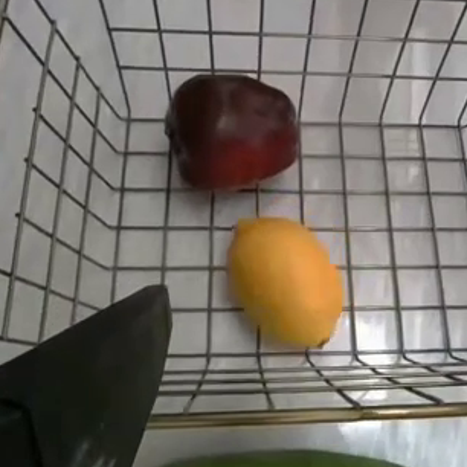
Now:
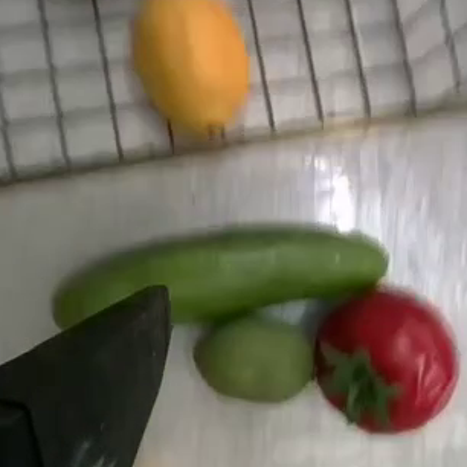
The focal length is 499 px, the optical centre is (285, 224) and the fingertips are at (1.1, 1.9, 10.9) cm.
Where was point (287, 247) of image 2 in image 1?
out of view
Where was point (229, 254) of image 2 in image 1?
out of view
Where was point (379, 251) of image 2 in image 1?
out of view
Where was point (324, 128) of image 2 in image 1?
[402, 363]
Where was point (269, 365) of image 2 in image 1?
out of view
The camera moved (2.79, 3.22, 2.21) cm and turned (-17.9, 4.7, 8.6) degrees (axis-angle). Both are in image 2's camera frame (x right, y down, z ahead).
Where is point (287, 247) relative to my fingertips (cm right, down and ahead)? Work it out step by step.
In image 1: out of view, so can't triangulate
Depth ~ 24.0 cm
Right of the camera = (x - centre x) * depth / focal length = (287 - 285) * 24.0 / 499 = 0.1 cm
Down from the camera = (y - centre y) * depth / focal length = (247 - 224) * 24.0 / 499 = 1.1 cm
From the fingertips = (right, down, depth) - fingertips = (0.1, 1.1, 24.0) - (1.1, 1.9, 10.9) = (-1.0, -0.8, 13.1) cm
Between the fingers? no
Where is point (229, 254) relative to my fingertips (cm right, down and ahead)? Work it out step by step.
In image 1: out of view, so can't triangulate
Depth ~ 23.5 cm
Right of the camera = (x - centre x) * depth / focal length = (229 - 285) * 23.5 / 499 = -2.6 cm
Down from the camera = (y - centre y) * depth / focal length = (254 - 224) * 23.5 / 499 = 1.4 cm
From the fingertips = (right, down, depth) - fingertips = (-2.6, 1.4, 23.5) - (1.1, 1.9, 10.9) = (-3.7, -0.5, 12.6) cm
Between the fingers? no
